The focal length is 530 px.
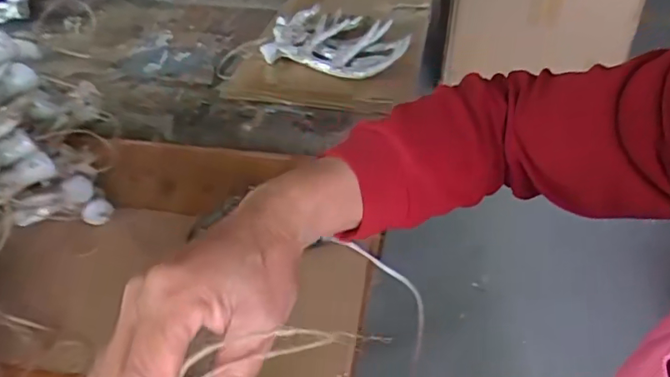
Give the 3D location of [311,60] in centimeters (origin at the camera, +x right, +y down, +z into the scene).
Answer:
(-4.1, -22.0, 92.7)

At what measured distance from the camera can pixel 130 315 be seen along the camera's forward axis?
0.226m

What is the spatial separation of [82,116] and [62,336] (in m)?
0.326

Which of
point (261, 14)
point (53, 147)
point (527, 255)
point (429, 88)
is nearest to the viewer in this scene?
point (53, 147)

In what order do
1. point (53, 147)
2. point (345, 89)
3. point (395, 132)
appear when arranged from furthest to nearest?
point (345, 89) > point (53, 147) > point (395, 132)

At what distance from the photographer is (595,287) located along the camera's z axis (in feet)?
4.137

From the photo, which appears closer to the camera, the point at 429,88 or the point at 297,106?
the point at 297,106

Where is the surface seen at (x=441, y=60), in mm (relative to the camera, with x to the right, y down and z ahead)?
(386, -464, 1938)

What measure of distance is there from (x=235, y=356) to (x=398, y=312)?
96.0 centimetres

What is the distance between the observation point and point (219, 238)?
0.248m

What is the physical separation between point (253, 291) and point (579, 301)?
4.062 feet

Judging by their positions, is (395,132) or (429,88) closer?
(395,132)

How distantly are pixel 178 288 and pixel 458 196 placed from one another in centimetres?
21.1

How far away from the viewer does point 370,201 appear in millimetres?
335

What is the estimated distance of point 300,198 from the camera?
0.281 metres

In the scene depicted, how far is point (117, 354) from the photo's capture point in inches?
8.57

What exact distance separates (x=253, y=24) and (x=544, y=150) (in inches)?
34.49

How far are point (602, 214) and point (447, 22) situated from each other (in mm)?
1625

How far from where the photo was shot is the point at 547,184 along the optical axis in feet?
1.133

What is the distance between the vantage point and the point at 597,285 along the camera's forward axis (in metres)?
1.262

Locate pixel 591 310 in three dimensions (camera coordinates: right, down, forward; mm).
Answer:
(635, 303, 1270)

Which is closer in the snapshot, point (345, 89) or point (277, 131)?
point (277, 131)

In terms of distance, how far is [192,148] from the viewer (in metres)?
0.737
